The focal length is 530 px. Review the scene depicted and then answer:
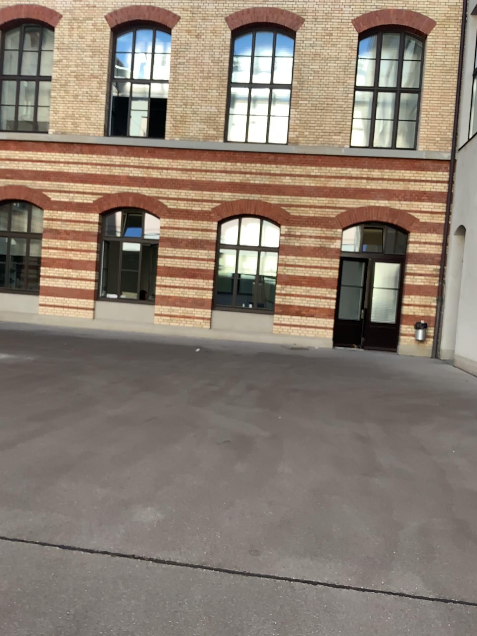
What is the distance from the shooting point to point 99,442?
4.45 m

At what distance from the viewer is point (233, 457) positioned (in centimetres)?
428

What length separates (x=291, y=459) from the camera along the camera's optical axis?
14.2ft

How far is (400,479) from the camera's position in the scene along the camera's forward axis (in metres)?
4.05

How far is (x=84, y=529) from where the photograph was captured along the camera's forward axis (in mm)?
2803

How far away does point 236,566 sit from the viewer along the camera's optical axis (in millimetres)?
2553

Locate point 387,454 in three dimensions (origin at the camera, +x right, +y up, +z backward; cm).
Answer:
(129, -121, -467)

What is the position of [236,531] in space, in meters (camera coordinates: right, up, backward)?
(-0.02, -1.18, -2.93)

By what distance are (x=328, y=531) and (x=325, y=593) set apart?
0.64 metres

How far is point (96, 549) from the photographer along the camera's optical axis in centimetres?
259

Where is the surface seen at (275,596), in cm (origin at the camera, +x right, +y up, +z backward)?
(16, -123, -234)

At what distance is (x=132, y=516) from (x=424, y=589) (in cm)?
157

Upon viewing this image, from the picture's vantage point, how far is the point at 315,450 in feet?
15.2

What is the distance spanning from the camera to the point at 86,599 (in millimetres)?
2203
